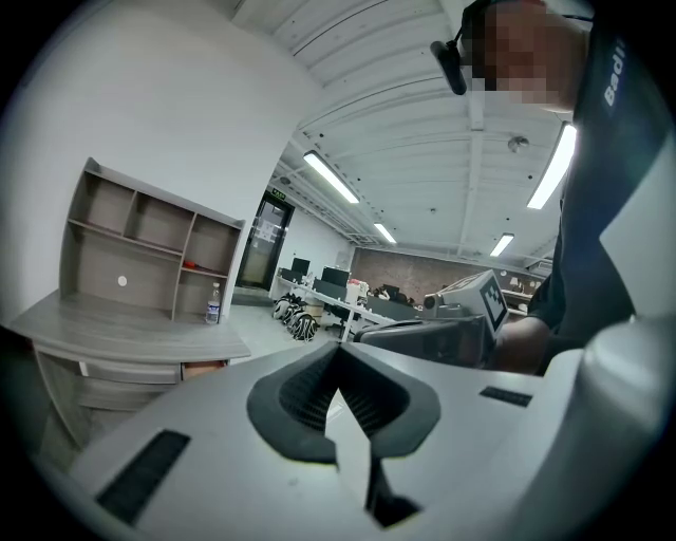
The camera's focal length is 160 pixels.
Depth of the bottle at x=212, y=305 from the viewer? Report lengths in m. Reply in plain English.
The z-distance from the camera to the bottle at x=212, y=305 is 0.70 m.

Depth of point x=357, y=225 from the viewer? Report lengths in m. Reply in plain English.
The z-distance from the camera to point x=357, y=225 is 4.51 m.

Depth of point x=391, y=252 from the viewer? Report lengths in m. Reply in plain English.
The z-distance from the camera to point x=391, y=252 is 5.19 m.

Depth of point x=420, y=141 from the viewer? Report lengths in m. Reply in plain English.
The z-distance from the camera to point x=420, y=141 is 1.48 m.

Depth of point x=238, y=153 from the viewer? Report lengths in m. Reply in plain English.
The z-distance from the camera to point x=238, y=153 is 0.73 m.

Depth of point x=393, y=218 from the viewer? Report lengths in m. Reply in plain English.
The z-distance from the camera to point x=393, y=218 is 3.70 m.

